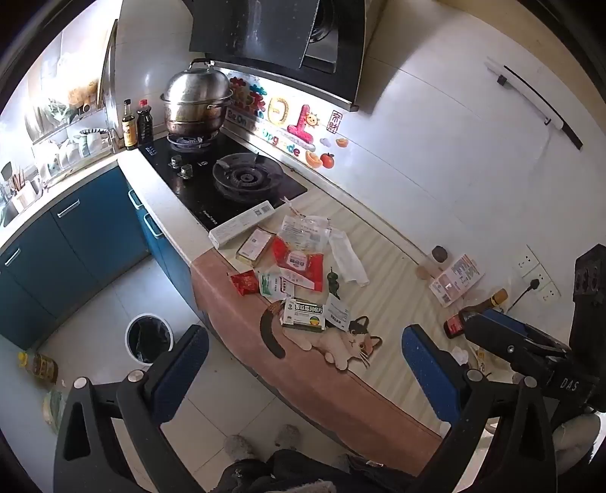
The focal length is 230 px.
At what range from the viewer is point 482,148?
43.2 cm

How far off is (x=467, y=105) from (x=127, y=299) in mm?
1809

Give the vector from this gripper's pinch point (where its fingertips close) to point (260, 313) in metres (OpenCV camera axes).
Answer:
(-0.100, 0.095, 0.394)

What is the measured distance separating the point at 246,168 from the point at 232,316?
539 millimetres

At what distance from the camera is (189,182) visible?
0.718 m

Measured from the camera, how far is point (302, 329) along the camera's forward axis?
52.3 cm

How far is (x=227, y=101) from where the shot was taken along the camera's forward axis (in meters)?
0.750

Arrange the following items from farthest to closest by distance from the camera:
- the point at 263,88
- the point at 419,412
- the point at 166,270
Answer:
the point at 166,270
the point at 263,88
the point at 419,412

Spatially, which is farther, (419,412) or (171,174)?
(171,174)

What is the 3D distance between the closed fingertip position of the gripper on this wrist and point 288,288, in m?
0.450

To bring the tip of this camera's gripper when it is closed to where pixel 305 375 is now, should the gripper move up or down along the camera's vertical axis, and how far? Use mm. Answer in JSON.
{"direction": "down", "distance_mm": 224}

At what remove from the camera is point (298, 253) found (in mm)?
654

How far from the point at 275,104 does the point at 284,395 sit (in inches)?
41.72

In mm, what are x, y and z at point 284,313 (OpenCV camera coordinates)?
(-43, 129, 519)

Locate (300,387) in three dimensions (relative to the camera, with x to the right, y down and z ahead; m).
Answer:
(-0.008, 0.309, 0.488)

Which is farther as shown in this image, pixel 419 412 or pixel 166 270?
pixel 166 270

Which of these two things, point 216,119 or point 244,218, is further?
point 216,119

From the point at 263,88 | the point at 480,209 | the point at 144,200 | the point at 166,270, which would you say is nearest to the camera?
the point at 480,209

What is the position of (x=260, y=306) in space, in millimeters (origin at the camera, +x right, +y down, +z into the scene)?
(-102, 117, 534)

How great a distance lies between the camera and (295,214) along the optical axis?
0.752 metres

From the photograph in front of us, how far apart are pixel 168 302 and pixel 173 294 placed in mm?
58

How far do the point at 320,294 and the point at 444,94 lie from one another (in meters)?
0.655

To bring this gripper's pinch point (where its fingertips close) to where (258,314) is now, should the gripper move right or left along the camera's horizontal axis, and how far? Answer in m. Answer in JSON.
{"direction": "left", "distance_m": 0.104}

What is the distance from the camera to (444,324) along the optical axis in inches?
24.97

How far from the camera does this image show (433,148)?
21.11 inches

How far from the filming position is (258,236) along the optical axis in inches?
25.05

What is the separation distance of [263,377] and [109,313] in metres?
1.137
